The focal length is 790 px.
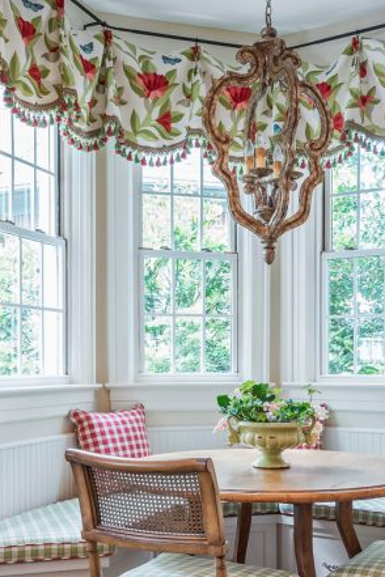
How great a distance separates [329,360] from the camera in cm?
399

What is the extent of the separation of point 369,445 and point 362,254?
953 mm

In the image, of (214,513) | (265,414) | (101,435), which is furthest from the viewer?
(101,435)

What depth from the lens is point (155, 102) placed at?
12.6 feet

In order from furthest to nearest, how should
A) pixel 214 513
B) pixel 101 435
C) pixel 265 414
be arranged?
pixel 101 435 → pixel 265 414 → pixel 214 513

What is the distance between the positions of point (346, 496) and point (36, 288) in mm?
1812

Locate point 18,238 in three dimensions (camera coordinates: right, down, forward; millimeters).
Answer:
(-724, -202, 3444)

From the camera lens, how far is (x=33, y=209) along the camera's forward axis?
3.56 meters

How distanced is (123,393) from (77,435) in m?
0.40

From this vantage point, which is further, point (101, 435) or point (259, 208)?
point (101, 435)

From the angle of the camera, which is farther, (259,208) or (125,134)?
(125,134)

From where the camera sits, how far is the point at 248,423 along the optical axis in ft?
8.87

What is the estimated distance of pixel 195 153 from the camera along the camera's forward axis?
4131 mm

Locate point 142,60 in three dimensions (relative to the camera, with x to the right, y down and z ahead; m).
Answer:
(-0.23, -1.06, 3.85)

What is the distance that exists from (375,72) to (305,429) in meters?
1.89

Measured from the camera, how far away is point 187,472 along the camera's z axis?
200 centimetres

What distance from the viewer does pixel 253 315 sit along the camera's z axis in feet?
13.4

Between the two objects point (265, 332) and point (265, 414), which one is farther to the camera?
point (265, 332)

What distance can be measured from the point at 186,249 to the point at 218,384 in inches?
27.8

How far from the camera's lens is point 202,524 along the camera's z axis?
6.72 feet

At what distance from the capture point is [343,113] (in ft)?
12.4

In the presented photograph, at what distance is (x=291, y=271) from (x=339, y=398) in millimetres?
694

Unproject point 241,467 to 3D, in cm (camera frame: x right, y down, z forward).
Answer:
(18, 64, 279)
